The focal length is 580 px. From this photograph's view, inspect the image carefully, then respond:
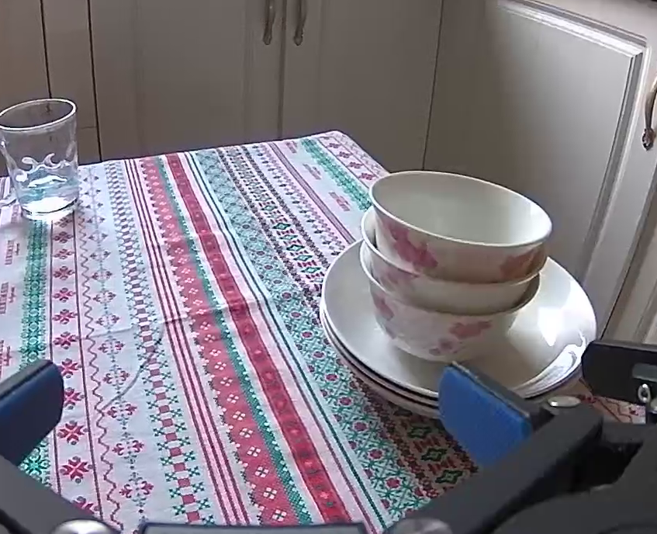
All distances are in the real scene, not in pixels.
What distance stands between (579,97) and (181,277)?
75.7cm

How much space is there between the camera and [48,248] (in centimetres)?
45.6

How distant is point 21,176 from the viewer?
467 mm

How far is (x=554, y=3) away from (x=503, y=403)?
968 millimetres

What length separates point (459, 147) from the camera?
1.247 meters

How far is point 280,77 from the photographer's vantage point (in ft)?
3.690

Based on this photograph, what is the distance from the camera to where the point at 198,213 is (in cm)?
52.0

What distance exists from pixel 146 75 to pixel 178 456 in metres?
0.889

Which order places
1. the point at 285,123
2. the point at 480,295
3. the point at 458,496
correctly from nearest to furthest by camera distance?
the point at 458,496 < the point at 480,295 < the point at 285,123

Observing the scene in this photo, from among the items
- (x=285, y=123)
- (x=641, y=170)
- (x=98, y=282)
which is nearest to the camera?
(x=98, y=282)

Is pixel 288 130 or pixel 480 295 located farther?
pixel 288 130

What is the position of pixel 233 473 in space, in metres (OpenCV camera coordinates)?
(-0.048, 0.111, 0.294)

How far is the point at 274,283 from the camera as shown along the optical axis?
17.35 inches

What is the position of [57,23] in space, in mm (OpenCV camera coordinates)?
(-477, -434, 885)

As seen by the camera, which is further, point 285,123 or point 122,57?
point 285,123

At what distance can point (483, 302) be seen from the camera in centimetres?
29.5

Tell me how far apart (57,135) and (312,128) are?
0.807m

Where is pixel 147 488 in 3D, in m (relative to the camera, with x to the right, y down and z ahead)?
(-0.092, 0.119, 0.279)

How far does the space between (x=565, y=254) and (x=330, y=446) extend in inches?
32.10

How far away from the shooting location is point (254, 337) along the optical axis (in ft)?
1.273

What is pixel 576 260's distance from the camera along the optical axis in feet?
3.177

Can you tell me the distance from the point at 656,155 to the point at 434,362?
644 mm

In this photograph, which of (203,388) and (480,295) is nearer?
(480,295)
